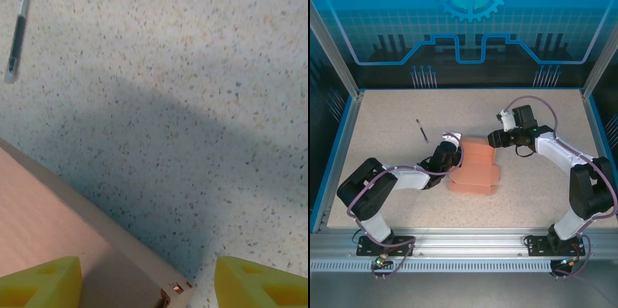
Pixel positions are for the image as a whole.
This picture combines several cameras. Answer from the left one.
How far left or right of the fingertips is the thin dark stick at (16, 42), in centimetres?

15.9 centimetres left

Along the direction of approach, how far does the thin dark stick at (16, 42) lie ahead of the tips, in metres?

0.294 metres

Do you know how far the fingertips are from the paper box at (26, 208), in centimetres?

5.7 centimetres

